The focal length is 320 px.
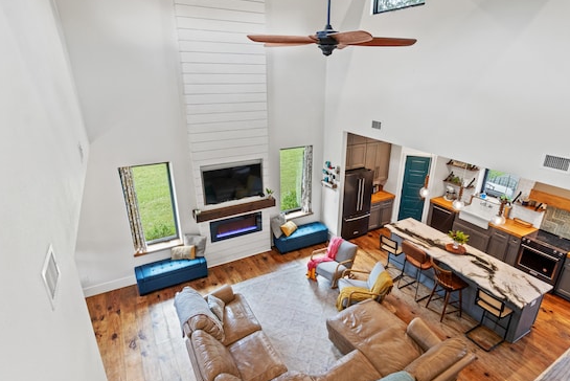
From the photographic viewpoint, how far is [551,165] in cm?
339

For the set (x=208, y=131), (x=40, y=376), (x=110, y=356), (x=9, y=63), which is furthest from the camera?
(x=208, y=131)

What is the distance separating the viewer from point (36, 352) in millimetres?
1202

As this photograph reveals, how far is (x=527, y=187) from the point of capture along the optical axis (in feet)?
20.0

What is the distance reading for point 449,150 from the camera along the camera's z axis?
4447mm

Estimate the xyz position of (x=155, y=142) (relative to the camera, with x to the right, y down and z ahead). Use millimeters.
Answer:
(-2238, -828, 5676)

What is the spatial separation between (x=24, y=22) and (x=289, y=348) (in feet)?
15.3

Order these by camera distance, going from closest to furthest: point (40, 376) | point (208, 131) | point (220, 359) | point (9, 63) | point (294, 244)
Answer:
1. point (40, 376)
2. point (9, 63)
3. point (220, 359)
4. point (208, 131)
5. point (294, 244)

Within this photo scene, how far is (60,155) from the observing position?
2497mm

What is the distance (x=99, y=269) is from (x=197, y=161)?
8.48ft

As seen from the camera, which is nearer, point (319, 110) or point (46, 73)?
point (46, 73)

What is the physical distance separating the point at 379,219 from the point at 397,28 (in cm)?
462

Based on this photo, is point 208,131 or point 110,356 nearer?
point 110,356

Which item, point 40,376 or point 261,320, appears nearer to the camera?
point 40,376

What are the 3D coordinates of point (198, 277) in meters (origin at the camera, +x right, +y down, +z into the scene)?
(-1.68, 1.71, 6.33)

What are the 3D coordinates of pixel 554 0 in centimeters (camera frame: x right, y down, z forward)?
(281, -197, 314)

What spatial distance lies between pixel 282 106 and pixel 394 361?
4.92m

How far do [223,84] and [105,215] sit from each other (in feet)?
10.0

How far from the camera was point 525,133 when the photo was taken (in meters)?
3.57

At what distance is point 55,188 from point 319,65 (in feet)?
18.5

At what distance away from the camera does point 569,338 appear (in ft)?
15.3

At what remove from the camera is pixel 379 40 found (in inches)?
112

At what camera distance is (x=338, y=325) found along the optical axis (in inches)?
175
